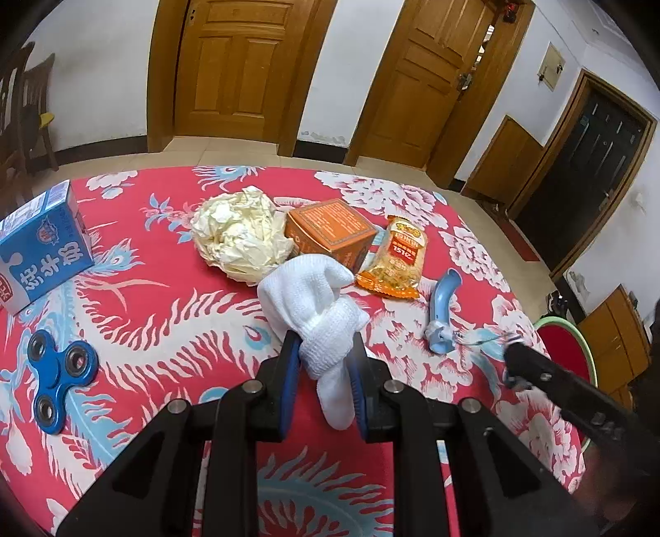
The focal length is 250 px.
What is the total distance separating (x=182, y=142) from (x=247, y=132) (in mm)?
468

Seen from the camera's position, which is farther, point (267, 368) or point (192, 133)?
point (192, 133)

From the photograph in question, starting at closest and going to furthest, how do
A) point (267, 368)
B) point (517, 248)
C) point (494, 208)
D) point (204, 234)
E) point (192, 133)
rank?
point (267, 368), point (204, 234), point (192, 133), point (517, 248), point (494, 208)

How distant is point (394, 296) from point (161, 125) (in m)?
1.762

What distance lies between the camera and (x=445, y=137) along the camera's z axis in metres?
1.773

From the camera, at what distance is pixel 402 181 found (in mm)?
1721

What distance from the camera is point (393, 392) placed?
0.072 meters

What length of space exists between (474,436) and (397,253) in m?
0.164

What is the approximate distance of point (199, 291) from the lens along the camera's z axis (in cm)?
15.5

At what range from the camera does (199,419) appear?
0.204 feet

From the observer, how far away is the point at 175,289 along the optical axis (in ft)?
0.489

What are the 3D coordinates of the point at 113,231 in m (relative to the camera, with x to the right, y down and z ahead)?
(-0.187, -0.037, 0.161)

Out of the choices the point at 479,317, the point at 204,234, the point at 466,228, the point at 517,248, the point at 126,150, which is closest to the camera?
the point at 204,234

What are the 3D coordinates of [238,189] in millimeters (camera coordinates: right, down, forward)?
(-91, -86, 238)

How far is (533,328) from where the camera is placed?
0.224 meters

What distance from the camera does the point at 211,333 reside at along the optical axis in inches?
5.46

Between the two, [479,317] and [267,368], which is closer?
[267,368]

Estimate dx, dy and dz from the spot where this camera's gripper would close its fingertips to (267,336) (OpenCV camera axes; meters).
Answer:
(-0.036, 0.003, 0.018)

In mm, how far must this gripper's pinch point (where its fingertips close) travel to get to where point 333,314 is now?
31

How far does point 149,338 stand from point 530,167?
286.6cm

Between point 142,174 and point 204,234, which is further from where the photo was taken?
point 142,174

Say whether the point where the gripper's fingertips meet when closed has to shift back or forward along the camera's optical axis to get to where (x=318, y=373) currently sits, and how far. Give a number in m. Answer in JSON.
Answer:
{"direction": "back", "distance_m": 0.024}

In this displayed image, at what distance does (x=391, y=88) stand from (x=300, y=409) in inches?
76.58

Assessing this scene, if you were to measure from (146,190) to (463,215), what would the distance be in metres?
1.957

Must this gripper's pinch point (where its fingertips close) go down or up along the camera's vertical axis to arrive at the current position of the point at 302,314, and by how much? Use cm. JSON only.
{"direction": "up", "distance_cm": 1.8}

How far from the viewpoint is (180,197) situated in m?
0.208

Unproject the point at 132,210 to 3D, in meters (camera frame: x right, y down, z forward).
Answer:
(-0.183, -0.059, 0.181)
